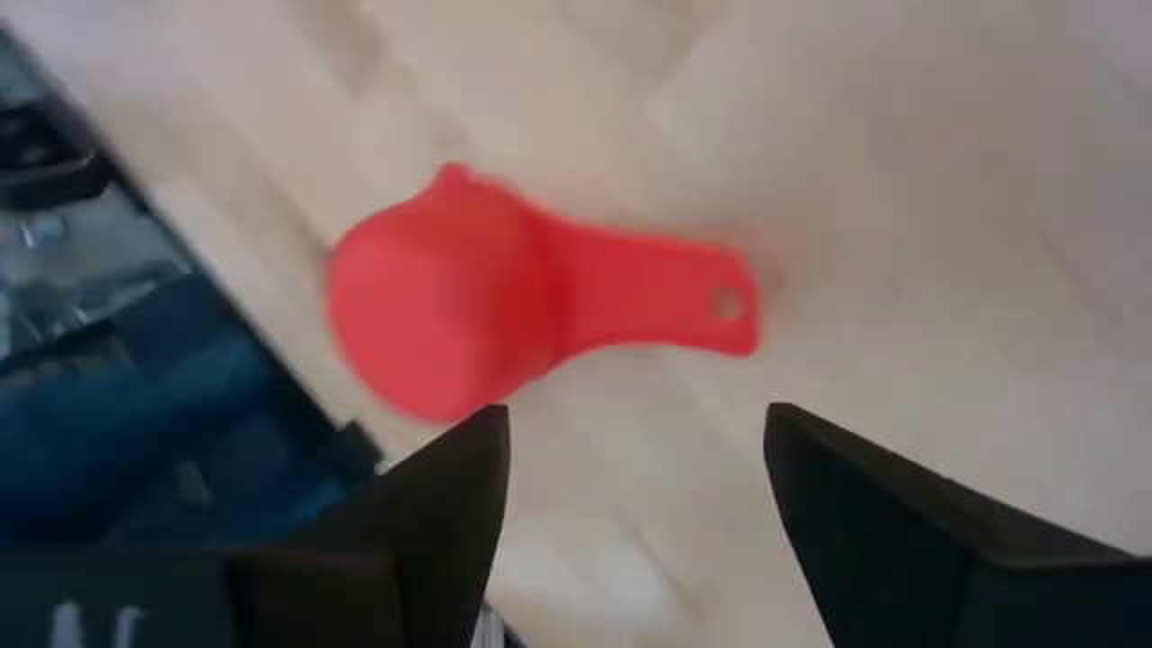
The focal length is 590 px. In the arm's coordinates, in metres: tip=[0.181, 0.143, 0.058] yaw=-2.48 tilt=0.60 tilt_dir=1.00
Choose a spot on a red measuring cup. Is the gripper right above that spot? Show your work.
Red measuring cup: pixel (472, 319)
Going straight down, the gripper lands at: (746, 298)
Offset right in the picture ≈ -0.064 m
Offset up in the picture ≈ -0.009 m
Picture right, in the arm's axes = (cos(yaw), sin(yaw)) = (cos(-2.48), sin(-2.48)) = (-0.789, -0.614)
Picture up, in the arm's axes = (-sin(yaw), cos(yaw)) = (0.614, -0.789)
Move = offset right * picture right + offset up * picture up = -0.064 * (-0.789, -0.614) + (-0.009) * (0.614, -0.789) = (0.045, 0.046) m
New position = tip + move = (0.181, 0.143) + (0.045, 0.046) = (0.226, 0.189) m
Length of the move = sqrt(0.045^2 + 0.046^2) = 0.064 m
Lined up (within 0.02 m)? 0.064 >= 0.02, so no
